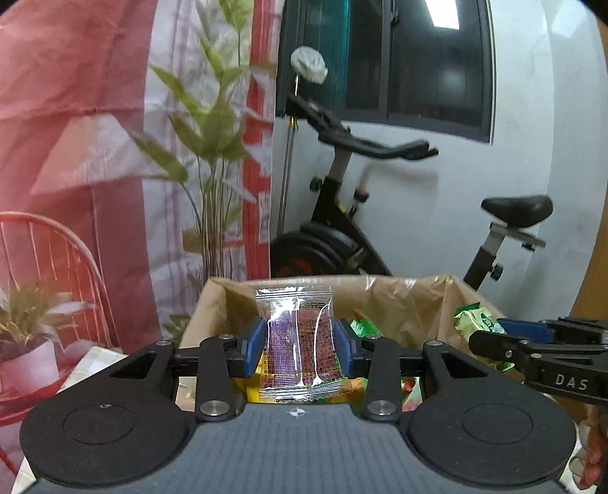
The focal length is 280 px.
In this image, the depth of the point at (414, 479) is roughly 0.04 m.
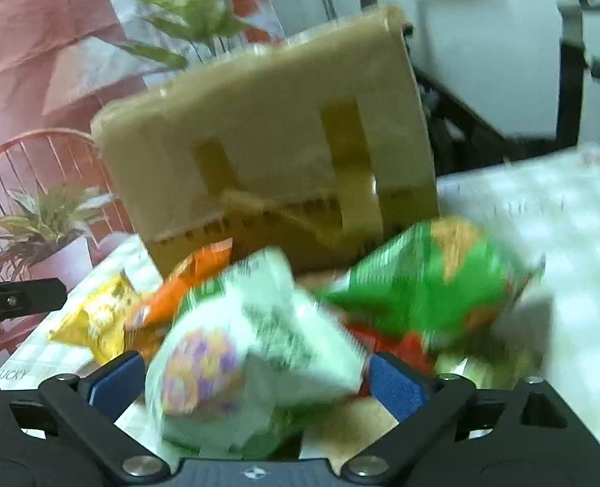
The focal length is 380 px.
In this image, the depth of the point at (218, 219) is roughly 0.34 m.
